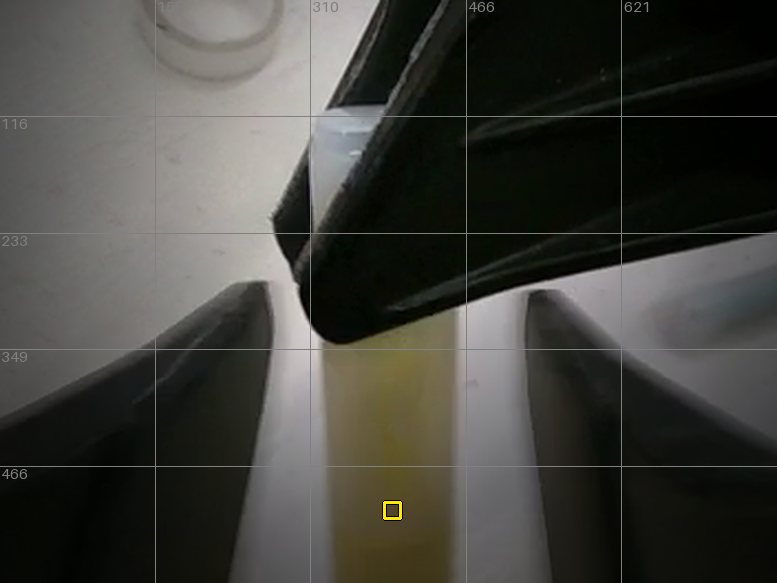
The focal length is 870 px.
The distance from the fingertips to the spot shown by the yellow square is 35 millimetres.
